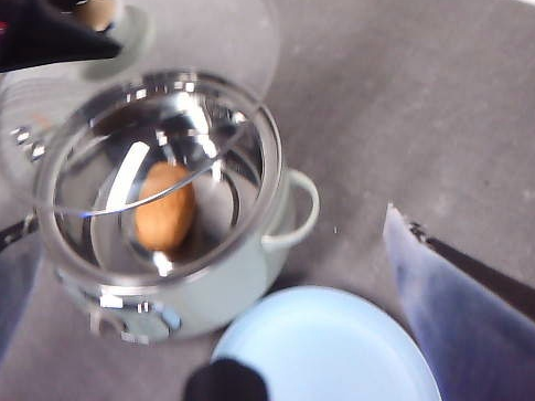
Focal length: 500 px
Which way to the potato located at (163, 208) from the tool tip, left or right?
Left
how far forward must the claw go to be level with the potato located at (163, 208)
About 29 cm
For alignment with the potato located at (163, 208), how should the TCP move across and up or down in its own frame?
Left 5 cm / down 16 cm
